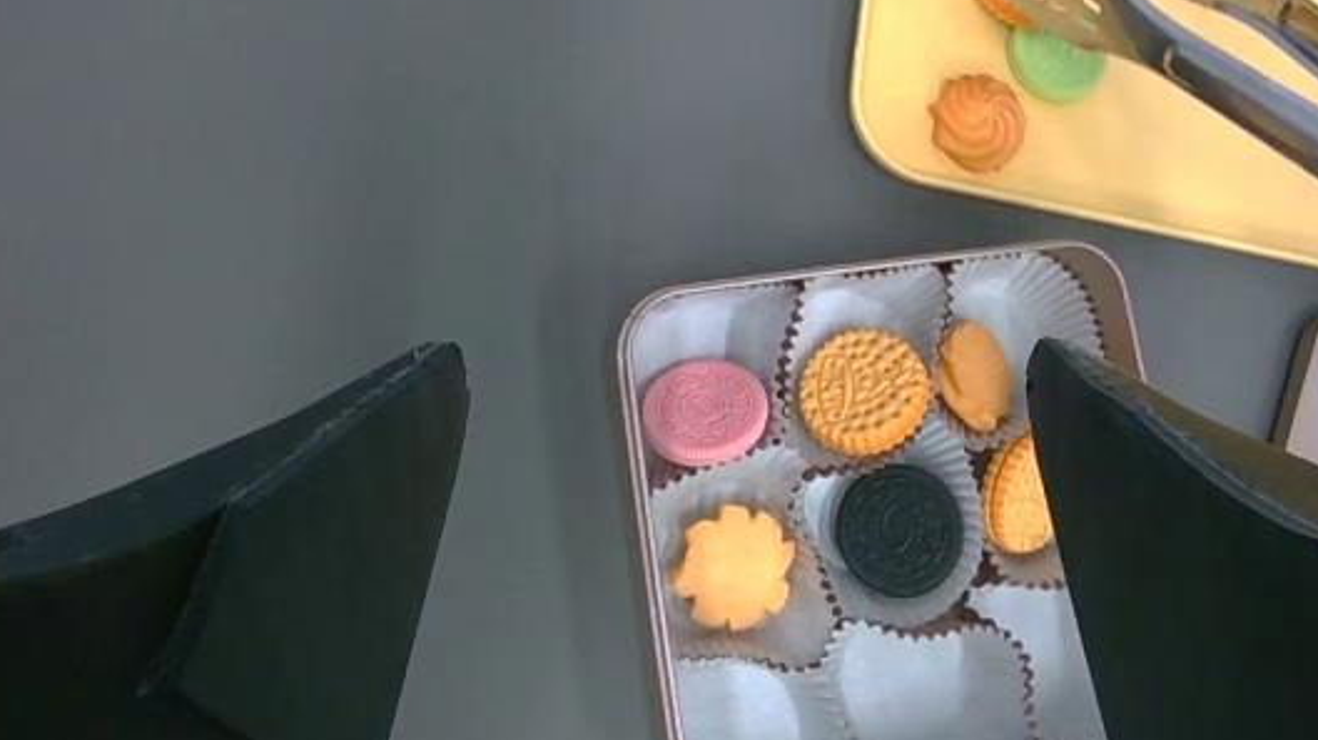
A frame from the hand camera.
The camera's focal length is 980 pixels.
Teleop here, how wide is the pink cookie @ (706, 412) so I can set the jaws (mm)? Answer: About 44 mm across.
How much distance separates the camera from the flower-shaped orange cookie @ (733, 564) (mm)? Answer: I'd say 340 mm.
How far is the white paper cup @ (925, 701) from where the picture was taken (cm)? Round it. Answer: The white paper cup @ (925, 701) sits about 34 cm away.
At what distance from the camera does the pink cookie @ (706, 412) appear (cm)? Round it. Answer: It's 34 cm away.
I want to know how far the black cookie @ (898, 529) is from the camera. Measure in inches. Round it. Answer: It's 14 in away.
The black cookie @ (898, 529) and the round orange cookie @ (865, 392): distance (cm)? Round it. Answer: Around 5 cm, point to point.
